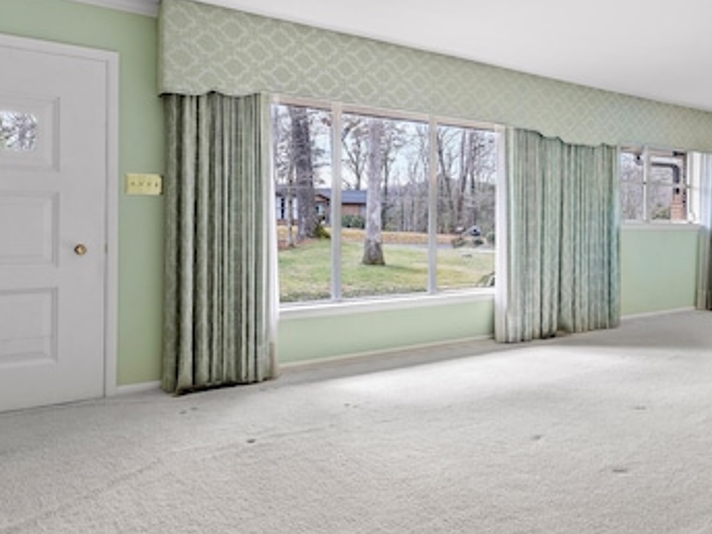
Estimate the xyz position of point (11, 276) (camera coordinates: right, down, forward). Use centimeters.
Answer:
(-192, 4, 359)

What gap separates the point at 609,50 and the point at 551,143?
1.23m

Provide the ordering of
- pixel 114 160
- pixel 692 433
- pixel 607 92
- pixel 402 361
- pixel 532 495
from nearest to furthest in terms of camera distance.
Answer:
pixel 532 495 → pixel 692 433 → pixel 114 160 → pixel 402 361 → pixel 607 92

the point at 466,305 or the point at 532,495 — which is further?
the point at 466,305

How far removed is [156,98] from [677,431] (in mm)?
3660

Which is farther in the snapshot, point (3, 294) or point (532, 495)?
point (3, 294)

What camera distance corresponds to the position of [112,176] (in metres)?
3.81

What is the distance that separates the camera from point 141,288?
3.98 m

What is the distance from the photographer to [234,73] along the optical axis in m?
3.94

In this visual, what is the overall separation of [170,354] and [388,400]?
1.42 metres

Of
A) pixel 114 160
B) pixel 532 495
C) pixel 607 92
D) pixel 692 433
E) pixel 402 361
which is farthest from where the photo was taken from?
pixel 607 92

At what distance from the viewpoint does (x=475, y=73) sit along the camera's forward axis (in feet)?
16.5

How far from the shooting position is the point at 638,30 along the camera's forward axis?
397 cm

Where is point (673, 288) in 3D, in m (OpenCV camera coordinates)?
(3.87, 0.26, 7.02)

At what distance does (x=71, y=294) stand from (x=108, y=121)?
1.07m

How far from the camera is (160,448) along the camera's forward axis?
3.08 m

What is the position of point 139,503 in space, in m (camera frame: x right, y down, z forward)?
(-0.83, 0.91, 2.51)

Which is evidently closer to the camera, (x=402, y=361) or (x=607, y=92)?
(x=402, y=361)

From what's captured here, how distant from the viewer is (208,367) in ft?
13.3

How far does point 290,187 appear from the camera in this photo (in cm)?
465

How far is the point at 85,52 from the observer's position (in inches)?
146

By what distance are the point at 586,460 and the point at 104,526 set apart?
2029mm

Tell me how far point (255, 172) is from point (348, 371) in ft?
5.15
